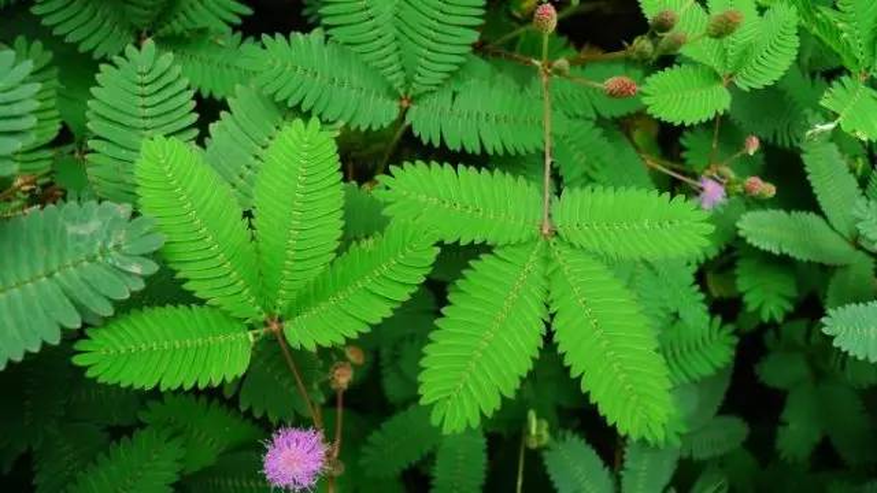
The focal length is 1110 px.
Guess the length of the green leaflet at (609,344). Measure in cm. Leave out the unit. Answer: 4.9
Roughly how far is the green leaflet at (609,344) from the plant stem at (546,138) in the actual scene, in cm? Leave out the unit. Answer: 6.8
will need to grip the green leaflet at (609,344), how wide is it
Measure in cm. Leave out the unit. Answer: 2.0
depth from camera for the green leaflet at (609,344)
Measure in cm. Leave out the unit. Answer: 23.9
